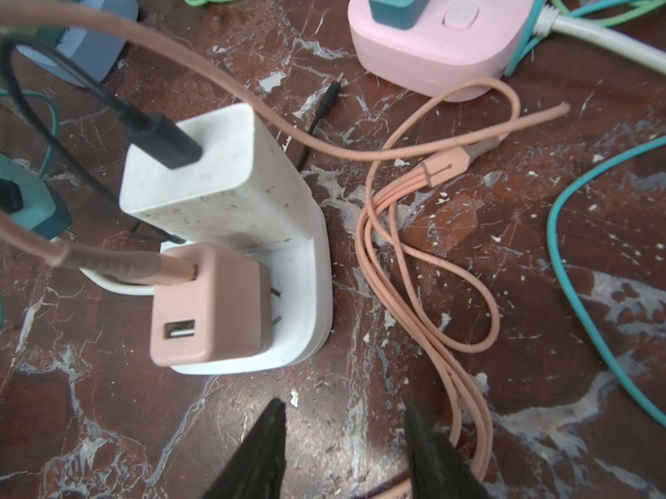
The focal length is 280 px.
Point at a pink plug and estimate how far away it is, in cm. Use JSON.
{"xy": [207, 311], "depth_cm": 9.7}
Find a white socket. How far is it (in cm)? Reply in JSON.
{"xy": [302, 341], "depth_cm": 13.4}
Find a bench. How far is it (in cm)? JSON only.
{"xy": [600, 281], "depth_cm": 13.1}
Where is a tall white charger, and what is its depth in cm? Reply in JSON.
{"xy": [212, 173], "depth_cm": 9.4}
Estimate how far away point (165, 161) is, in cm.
9.5
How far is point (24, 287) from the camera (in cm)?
24.0
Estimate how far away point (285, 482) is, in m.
0.15
